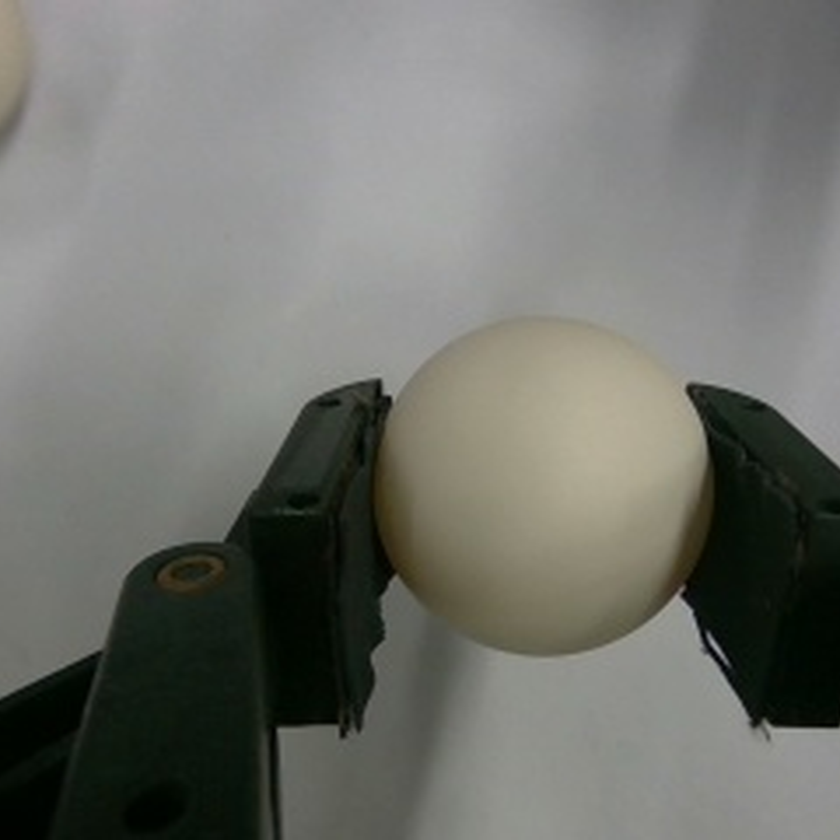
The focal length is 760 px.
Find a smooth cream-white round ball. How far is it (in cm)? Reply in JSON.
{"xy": [540, 474], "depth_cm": 7.0}
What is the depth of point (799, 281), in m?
0.173
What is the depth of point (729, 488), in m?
0.078
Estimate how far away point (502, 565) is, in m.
0.071
